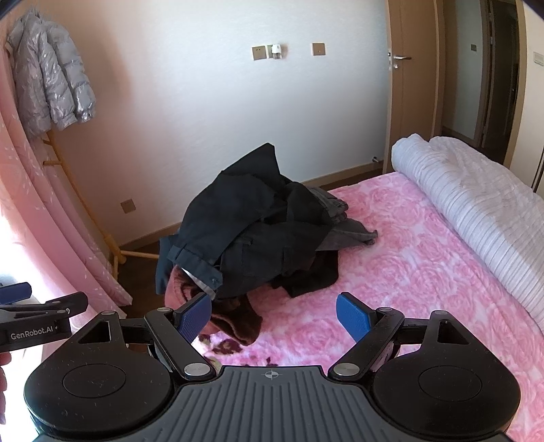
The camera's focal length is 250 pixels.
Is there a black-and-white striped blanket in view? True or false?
False.
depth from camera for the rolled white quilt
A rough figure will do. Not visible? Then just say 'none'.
~578 millimetres.
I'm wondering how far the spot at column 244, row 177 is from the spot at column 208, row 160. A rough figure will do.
~954 millimetres.
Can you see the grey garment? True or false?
True.
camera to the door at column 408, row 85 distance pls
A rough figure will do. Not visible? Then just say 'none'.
~1351 millimetres.
